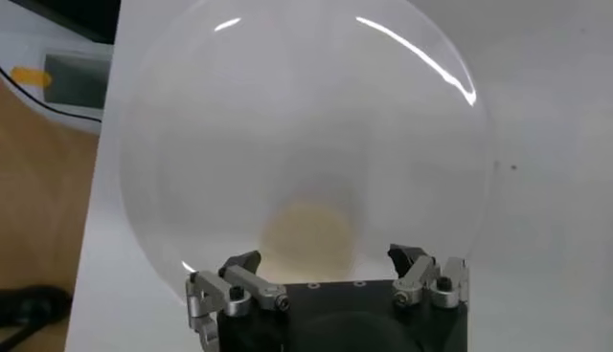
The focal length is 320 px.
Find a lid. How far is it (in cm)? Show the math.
Position in the image: (307, 130)
Edges: (121, 154), (488, 123)
Size in the image = √((488 - 121)² + (154 - 123)²) = 368 px
Physical size ≈ 31.7 cm
Distance = focal length × physical size / size in the image = 320 × 31.7 / 368 = 27.6 cm
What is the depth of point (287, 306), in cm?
14.5
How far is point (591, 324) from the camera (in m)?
0.286
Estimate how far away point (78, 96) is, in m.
0.772
